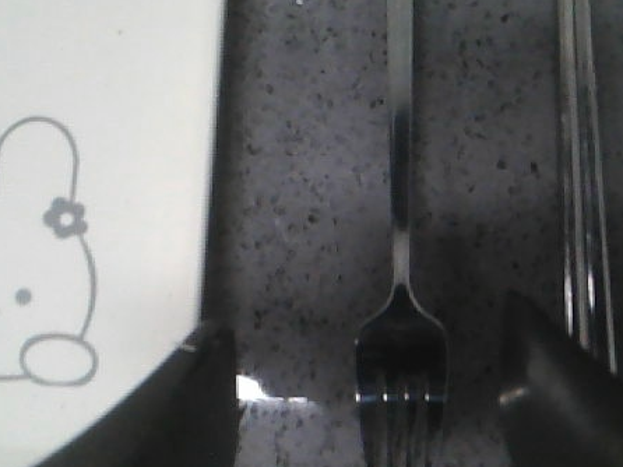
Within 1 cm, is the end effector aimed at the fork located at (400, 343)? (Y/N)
N
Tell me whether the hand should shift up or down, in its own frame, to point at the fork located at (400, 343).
down
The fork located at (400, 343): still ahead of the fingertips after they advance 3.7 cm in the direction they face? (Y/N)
Y
